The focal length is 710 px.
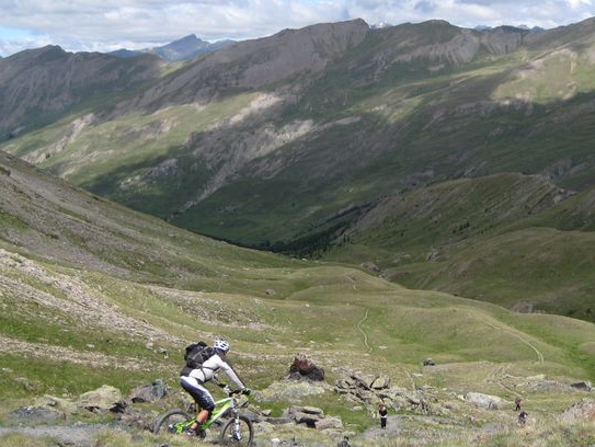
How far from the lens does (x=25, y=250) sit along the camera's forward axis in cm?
7749

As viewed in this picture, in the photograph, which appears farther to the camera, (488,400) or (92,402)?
(488,400)

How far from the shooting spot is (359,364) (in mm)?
59413

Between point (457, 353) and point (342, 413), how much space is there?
38.9 metres

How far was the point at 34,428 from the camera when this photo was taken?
80.8ft

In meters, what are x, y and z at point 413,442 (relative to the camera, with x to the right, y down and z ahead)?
(4.17, 7.85, 25.07)

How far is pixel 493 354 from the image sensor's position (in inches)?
2959

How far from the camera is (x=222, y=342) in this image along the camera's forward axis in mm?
23729

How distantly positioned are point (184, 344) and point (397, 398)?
1589cm

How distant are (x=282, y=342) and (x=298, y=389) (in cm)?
2671

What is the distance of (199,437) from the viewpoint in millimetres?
23834

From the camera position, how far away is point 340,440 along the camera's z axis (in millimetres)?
27996

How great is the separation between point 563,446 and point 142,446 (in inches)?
486

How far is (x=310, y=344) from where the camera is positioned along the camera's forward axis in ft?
229

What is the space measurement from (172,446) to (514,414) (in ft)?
112

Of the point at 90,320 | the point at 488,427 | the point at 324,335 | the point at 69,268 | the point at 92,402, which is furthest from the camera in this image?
the point at 324,335

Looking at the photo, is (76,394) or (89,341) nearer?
(76,394)

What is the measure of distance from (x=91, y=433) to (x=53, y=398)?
7.63 metres

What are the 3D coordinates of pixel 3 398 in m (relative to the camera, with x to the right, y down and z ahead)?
(-12.42, 7.44, 30.85)

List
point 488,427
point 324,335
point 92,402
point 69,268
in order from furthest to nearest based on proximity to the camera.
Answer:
point 324,335 → point 69,268 → point 488,427 → point 92,402

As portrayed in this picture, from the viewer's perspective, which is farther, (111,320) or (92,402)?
(111,320)

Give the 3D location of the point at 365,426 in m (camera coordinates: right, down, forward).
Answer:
(3.62, 10.82, 37.33)

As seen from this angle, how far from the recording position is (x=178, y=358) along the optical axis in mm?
46347
